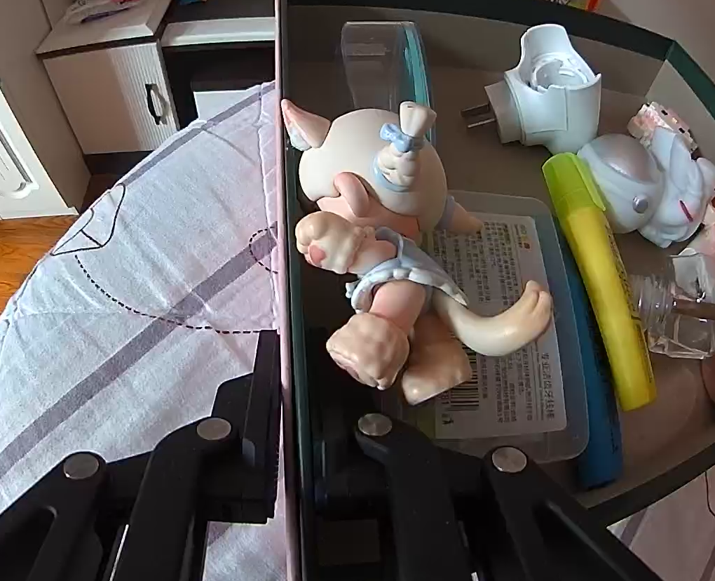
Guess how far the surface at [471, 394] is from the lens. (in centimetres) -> 10.6
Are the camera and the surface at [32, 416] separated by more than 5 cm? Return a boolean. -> true
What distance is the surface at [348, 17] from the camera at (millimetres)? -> 181
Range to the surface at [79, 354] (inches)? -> 4.9
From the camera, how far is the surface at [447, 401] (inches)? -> 4.1
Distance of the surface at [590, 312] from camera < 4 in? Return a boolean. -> false
